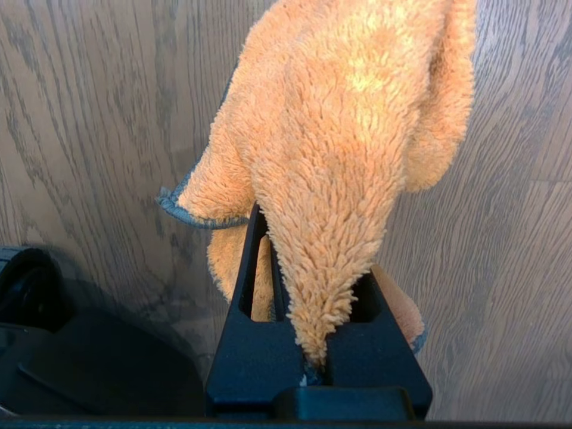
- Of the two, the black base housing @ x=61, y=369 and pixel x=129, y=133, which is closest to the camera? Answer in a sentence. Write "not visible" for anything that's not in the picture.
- The black base housing @ x=61, y=369 is the nearer one.
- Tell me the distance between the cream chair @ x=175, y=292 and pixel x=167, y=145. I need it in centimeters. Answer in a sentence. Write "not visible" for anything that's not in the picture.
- not visible
